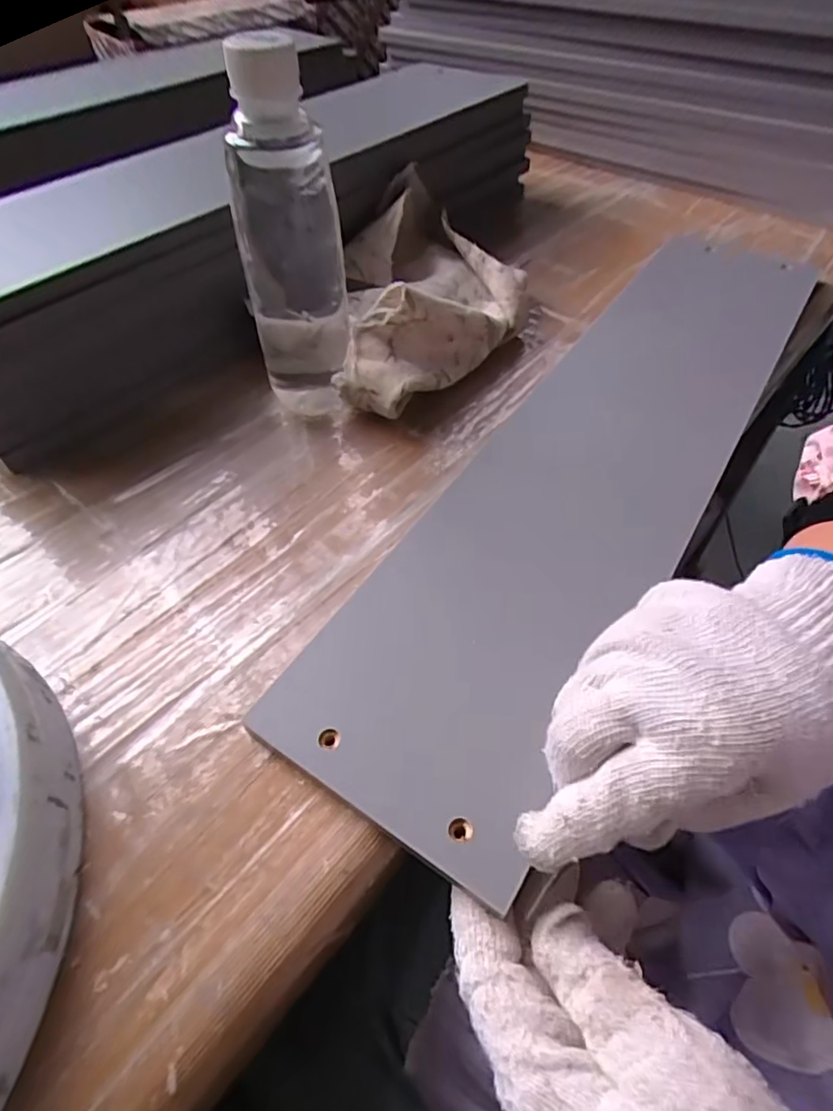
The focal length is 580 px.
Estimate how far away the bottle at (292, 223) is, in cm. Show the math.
Endpoints: (253, 31), (319, 415)
Actual span ≈ 22.7 cm
Span in the image = sqrt((319 - 253)^2 + (415 - 31)^2) = 390 px
Depth = focal length * actual span / span in the image = 580 * 22.7 / 390 = 33.8 cm
